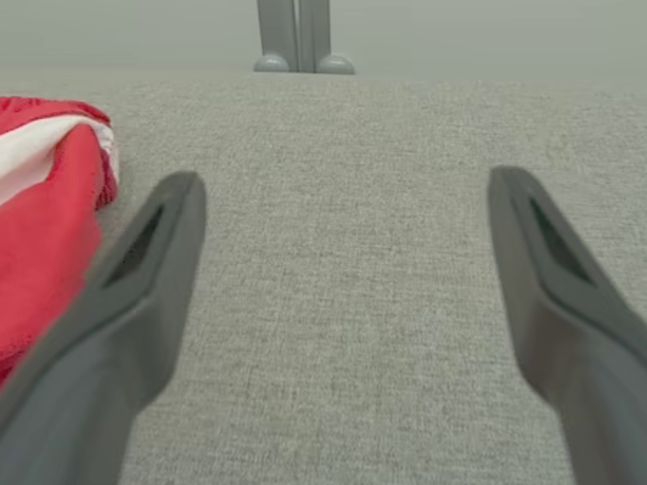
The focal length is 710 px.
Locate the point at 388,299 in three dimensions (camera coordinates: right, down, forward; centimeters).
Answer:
(2.4, 2.0, 26.2)

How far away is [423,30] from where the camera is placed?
68.7cm

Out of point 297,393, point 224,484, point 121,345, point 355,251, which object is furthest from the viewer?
point 355,251

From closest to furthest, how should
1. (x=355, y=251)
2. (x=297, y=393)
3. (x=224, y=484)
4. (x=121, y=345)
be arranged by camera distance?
(x=121, y=345), (x=224, y=484), (x=297, y=393), (x=355, y=251)

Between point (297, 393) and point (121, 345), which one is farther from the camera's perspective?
point (297, 393)

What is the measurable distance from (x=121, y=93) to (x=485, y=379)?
27.0 centimetres

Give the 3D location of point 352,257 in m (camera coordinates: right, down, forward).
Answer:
(0.011, 0.005, 0.280)

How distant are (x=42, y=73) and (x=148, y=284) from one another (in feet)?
1.33

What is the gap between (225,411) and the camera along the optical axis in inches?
9.08

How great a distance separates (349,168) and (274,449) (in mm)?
147

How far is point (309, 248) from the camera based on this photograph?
284mm

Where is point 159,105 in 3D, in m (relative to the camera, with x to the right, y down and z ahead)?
(-0.092, -0.077, 0.391)

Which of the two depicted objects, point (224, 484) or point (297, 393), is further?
point (297, 393)

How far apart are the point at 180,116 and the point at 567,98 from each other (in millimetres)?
212

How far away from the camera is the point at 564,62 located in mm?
684

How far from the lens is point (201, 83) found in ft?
1.38

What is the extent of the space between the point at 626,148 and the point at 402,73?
410 mm

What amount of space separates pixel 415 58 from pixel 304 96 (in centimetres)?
34.8

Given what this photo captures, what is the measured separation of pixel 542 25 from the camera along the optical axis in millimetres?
663

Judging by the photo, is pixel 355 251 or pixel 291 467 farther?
pixel 355 251

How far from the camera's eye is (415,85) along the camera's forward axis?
0.40 meters

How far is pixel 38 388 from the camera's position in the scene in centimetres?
7.4

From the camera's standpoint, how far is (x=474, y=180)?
31.9cm
